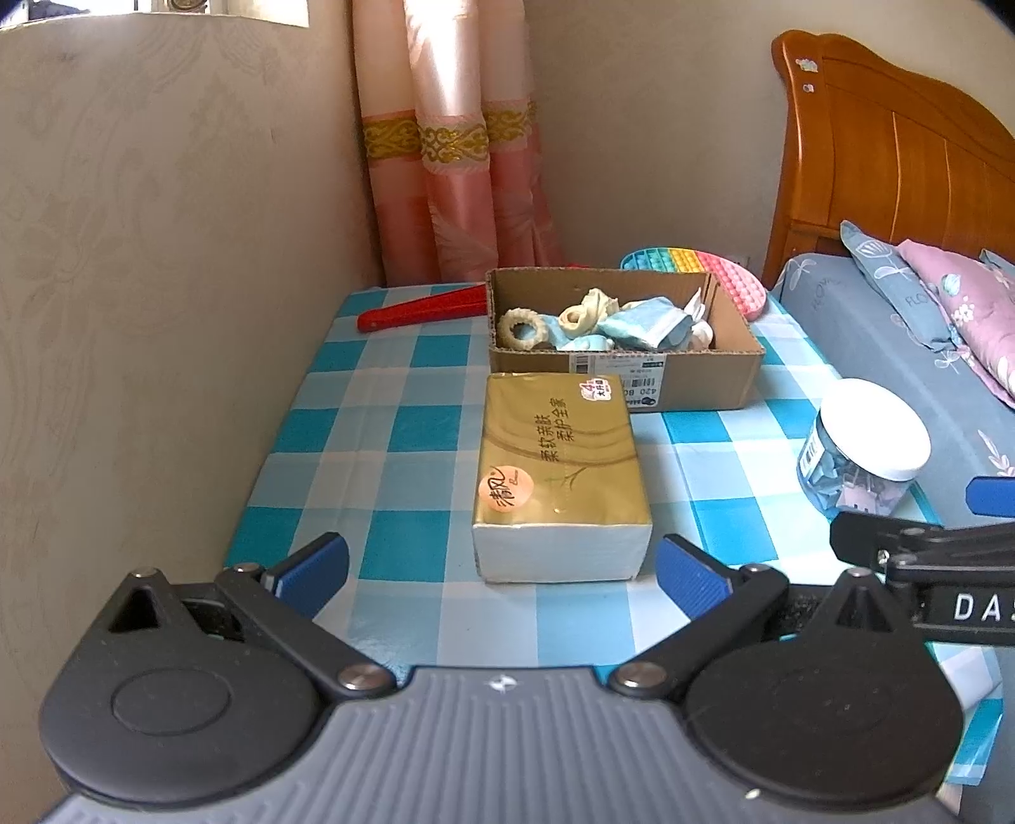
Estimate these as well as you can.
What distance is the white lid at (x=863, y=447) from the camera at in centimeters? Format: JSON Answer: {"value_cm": 24.4}
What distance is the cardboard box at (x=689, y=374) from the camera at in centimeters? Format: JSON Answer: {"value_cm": 35.0}
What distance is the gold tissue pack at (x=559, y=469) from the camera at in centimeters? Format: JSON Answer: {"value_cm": 25.7}
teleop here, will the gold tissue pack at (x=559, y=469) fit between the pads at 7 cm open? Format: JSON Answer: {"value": false}
